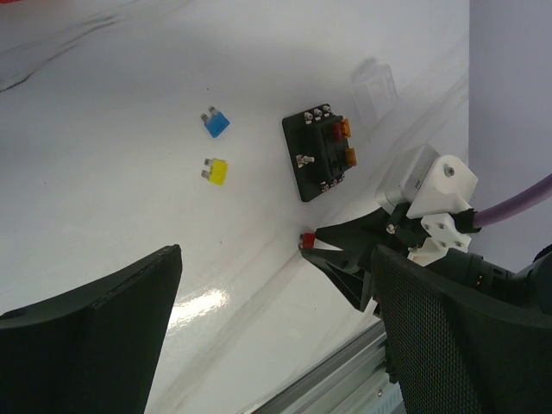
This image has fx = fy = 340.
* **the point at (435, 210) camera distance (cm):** 16.4
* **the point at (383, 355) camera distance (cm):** 47.8
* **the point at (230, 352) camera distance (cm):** 29.3
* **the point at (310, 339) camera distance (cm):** 36.5
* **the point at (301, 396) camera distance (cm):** 36.2
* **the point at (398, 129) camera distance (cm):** 46.4
